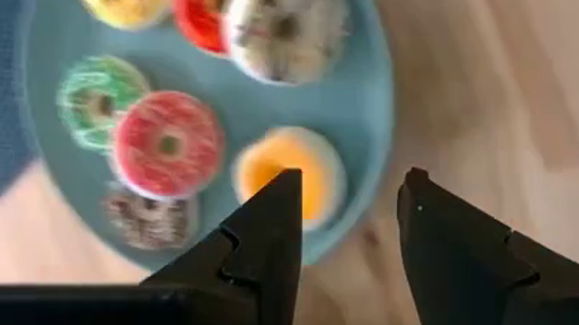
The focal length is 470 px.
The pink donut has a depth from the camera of 209 mm.
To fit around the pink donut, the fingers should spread 47 mm.
